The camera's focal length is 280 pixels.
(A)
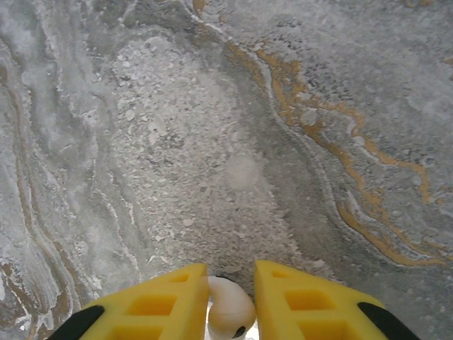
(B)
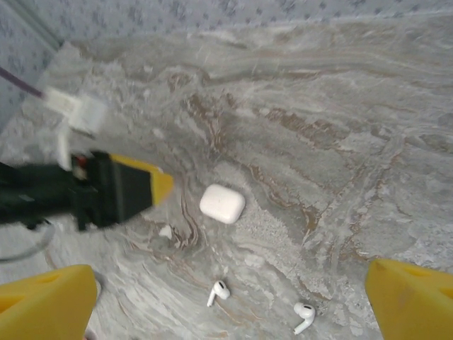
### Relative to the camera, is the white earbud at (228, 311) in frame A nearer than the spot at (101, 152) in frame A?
yes

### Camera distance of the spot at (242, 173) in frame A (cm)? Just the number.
9.5

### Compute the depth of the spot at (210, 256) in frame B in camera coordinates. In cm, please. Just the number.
35.8

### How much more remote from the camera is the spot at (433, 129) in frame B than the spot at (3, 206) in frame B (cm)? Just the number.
10.6

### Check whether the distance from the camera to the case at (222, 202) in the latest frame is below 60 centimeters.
yes

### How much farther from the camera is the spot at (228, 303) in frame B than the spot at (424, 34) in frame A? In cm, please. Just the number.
24.5

